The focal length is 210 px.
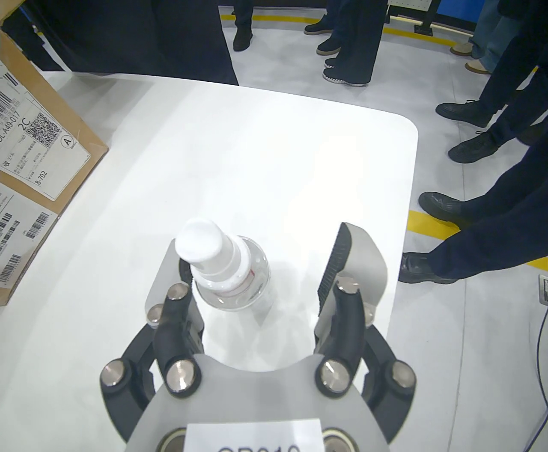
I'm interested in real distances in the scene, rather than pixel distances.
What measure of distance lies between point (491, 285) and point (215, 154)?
3.412ft

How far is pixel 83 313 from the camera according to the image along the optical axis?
190 mm

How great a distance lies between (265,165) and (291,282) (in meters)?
0.135

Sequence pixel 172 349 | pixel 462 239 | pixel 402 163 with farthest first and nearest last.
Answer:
1. pixel 462 239
2. pixel 402 163
3. pixel 172 349

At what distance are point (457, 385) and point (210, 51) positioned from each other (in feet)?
3.834

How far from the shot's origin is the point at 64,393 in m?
0.162

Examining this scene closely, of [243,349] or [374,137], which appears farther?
[374,137]

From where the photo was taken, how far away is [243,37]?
4.369ft

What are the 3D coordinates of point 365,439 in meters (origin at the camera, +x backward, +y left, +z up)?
(-0.044, -0.023, -0.050)

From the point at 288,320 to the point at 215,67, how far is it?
21.70 inches

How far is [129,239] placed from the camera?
0.219m

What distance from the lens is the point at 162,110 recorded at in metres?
0.302

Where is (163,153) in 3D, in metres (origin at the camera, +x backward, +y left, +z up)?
(-0.266, 0.139, 0.093)

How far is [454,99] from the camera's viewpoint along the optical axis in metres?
1.057

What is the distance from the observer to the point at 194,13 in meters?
0.355

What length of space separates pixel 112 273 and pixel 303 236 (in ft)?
0.645

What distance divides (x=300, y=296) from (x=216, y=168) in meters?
0.171

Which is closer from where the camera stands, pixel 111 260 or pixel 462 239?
pixel 111 260

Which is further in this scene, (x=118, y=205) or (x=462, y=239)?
(x=462, y=239)

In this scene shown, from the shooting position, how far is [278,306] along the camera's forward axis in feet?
0.604

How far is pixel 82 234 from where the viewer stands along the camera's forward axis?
22.5 centimetres

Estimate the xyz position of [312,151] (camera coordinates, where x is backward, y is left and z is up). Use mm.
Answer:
(-240, -51, 84)

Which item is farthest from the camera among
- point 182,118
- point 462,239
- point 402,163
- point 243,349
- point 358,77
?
point 358,77
